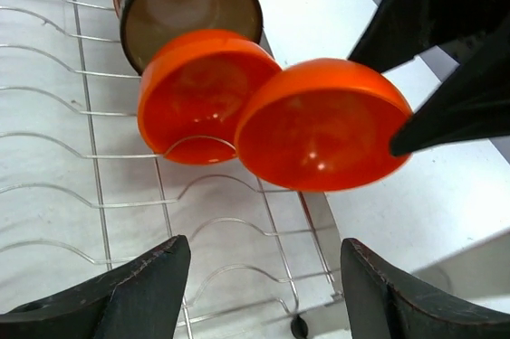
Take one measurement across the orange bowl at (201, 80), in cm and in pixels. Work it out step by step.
True size ≈ 10.4 cm
Opposite edges: (167, 157), (232, 32)
Size in pixels = √((232 − 167)² + (157 − 32)²) = 141 px
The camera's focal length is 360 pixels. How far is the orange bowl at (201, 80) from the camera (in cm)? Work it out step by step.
Depth = focal length × true size / size in pixels = 360 × 10.4 / 141 = 26.6 cm
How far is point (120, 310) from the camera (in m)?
0.087
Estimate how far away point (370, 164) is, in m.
0.236
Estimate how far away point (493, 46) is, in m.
0.161
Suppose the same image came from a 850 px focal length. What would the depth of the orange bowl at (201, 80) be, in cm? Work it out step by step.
Depth = focal length × true size / size in pixels = 850 × 10.4 / 141 = 62.7 cm
